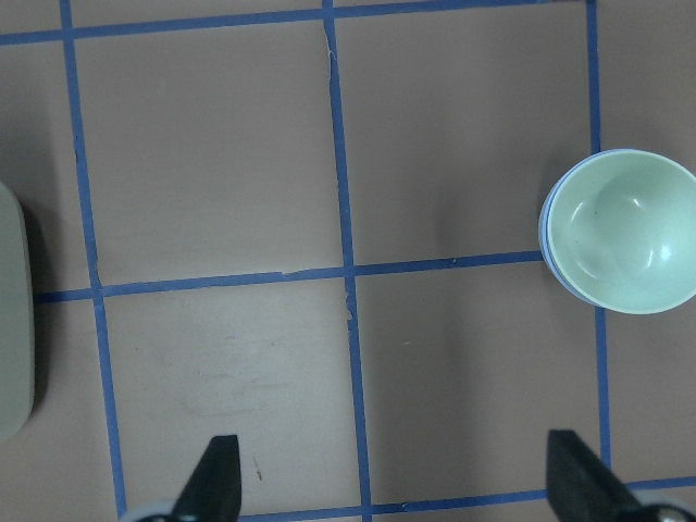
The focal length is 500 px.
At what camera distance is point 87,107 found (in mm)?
467

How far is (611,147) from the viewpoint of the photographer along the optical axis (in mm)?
478

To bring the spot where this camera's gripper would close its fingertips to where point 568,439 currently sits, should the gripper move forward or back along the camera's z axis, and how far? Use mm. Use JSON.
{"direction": "back", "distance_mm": 25}

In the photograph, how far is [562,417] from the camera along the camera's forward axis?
495 mm

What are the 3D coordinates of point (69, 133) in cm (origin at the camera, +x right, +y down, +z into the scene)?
(-26.5, -11.9, 46.9)

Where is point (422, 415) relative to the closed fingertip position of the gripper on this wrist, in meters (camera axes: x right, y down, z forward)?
(0.056, 0.094, 0.332)

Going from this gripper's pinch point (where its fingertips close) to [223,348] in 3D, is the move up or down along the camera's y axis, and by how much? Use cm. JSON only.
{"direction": "down", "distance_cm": 2.7}

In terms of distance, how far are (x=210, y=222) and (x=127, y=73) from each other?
15.6 centimetres

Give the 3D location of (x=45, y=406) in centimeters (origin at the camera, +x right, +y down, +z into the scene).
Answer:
(-30.1, 14.3, 49.0)

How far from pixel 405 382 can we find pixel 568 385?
16.0cm

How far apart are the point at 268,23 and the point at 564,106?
287 millimetres

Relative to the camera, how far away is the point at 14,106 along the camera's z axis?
0.466m

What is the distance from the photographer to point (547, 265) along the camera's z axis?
1.465 ft

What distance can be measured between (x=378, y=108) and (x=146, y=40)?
0.224 m

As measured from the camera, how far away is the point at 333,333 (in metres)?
0.487

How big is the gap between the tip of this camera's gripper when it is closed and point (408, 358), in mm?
333

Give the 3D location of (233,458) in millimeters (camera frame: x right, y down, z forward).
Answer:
(-33, 56, 141)

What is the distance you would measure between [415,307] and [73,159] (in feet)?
1.155

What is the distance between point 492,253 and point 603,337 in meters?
0.138

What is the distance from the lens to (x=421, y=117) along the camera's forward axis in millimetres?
470

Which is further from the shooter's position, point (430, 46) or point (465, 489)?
point (465, 489)

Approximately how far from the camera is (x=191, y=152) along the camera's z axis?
472mm

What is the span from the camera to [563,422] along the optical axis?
1.626 feet
